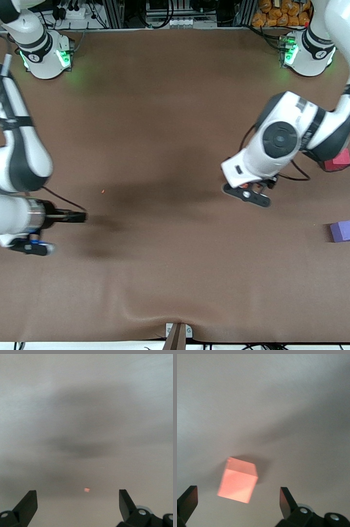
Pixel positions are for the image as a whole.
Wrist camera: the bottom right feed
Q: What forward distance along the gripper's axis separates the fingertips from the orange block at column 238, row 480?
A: About 0.09 metres.
